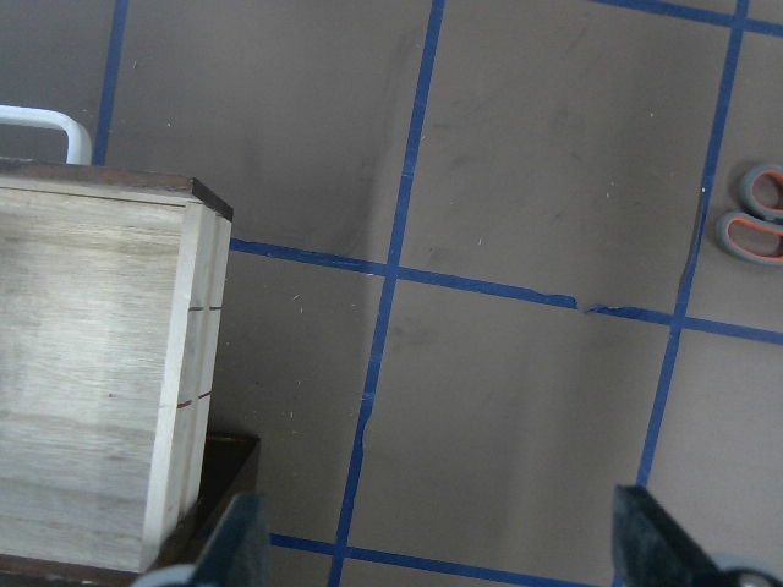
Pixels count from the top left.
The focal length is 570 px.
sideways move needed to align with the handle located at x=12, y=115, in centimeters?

Left: 22.4 centimeters.

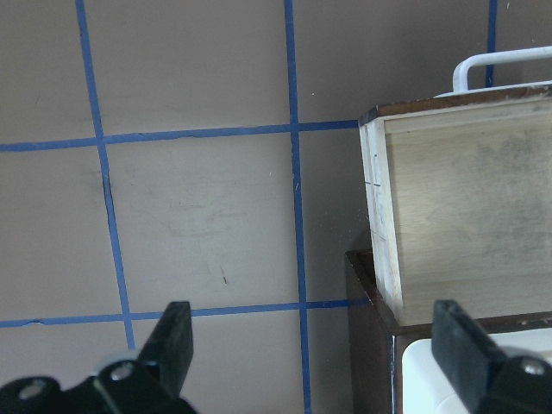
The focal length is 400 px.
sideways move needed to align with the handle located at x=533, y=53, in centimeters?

Right: 20.2 centimeters.

